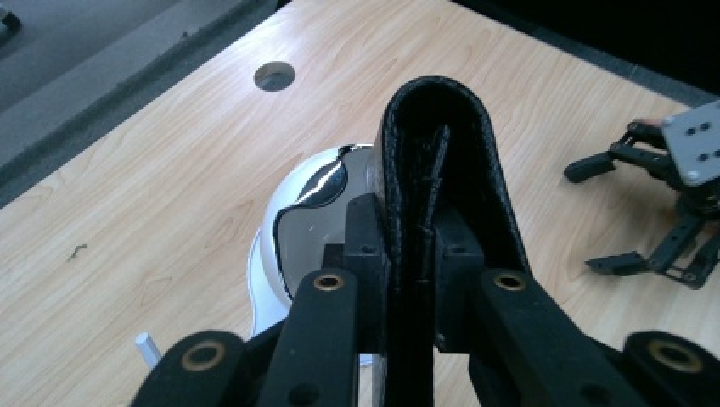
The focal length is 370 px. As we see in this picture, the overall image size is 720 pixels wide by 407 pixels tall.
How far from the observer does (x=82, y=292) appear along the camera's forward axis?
12.47 inches

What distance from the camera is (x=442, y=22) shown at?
1.559 feet

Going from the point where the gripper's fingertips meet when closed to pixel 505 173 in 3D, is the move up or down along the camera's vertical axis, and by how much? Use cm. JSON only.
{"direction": "up", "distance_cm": 3.8}

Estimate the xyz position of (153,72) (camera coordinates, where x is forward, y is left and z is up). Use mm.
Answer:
(1268, 716, 457)

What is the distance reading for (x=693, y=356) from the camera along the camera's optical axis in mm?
57

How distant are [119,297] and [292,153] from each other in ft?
0.665

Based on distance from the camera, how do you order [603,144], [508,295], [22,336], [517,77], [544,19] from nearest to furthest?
1. [508,295]
2. [22,336]
3. [603,144]
4. [517,77]
5. [544,19]

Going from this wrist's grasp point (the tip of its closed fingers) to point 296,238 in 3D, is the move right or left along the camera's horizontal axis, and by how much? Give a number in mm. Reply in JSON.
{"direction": "left", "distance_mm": 48}

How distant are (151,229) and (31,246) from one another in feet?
0.359

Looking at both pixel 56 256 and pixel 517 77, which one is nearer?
pixel 56 256

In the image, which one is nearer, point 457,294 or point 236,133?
point 457,294

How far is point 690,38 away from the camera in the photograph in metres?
1.026

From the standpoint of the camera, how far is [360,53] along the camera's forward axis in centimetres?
45.1

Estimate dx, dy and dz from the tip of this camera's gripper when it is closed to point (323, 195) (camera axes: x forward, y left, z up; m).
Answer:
(0.113, 0.032, 0.012)

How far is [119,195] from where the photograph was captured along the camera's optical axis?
36.2 cm

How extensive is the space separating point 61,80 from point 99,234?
1.276 meters

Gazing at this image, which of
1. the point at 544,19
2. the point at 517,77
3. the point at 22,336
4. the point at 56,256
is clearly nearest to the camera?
the point at 22,336

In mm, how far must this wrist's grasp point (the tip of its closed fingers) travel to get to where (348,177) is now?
125

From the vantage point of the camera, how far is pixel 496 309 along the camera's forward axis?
0.066 metres

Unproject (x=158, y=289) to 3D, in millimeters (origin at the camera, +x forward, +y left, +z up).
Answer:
(318, 175, -74)

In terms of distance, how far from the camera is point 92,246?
337 millimetres

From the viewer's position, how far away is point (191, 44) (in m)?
1.334

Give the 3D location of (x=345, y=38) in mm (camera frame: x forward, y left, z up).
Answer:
(464, 19, 209)

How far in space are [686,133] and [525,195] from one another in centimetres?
13.3

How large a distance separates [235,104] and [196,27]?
1.203 meters

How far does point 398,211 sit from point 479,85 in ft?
1.266

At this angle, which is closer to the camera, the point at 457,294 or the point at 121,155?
the point at 457,294
